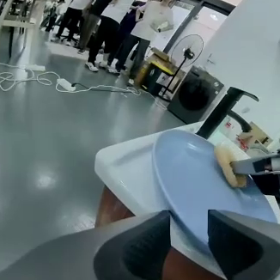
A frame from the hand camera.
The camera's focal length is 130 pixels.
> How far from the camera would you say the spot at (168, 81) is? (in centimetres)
252 cm
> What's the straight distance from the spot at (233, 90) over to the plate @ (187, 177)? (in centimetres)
28 cm
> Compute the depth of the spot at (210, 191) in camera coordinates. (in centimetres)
13 cm
